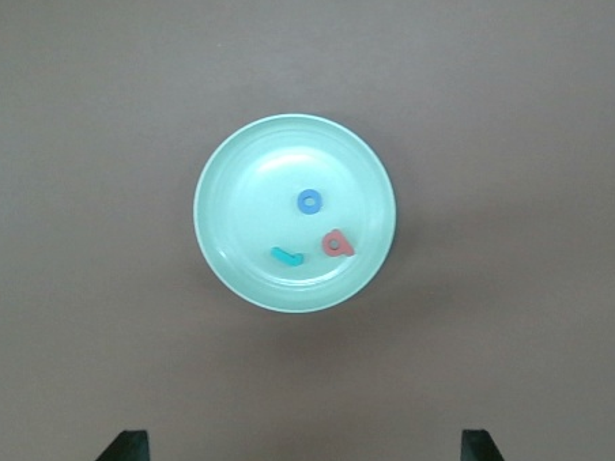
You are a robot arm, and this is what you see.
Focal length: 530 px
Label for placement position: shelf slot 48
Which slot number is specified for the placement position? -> Slot 48
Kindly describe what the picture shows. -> The picture shows an overhead view of a round, pale turquoise plate holding three small blue, red and teal pieces on a plain greyish-brown surface, with two dark gripper tips at the bottom edge.
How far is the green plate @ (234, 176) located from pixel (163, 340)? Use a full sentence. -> The distance from the green plate @ (234, 176) to pixel (163, 340) is 196mm.
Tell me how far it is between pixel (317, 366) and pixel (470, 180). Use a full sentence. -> The vector from pixel (317, 366) to pixel (470, 180) has a length of 256mm.
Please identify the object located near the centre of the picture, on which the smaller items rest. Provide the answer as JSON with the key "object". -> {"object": "plate"}
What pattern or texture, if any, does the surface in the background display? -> The background surface is plain and largely uniform, with no distinct pattern.
